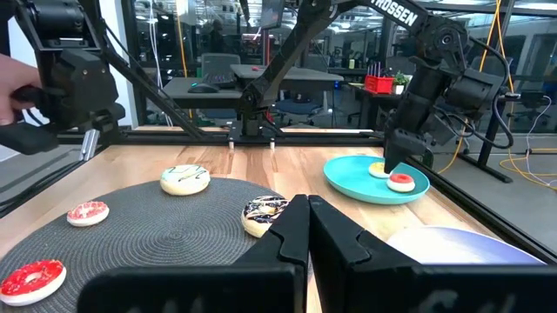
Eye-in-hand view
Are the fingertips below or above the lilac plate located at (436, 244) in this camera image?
Above

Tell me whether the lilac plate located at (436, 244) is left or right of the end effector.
Right

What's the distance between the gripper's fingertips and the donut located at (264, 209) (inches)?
11.9 in

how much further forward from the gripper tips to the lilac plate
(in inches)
8.6 in

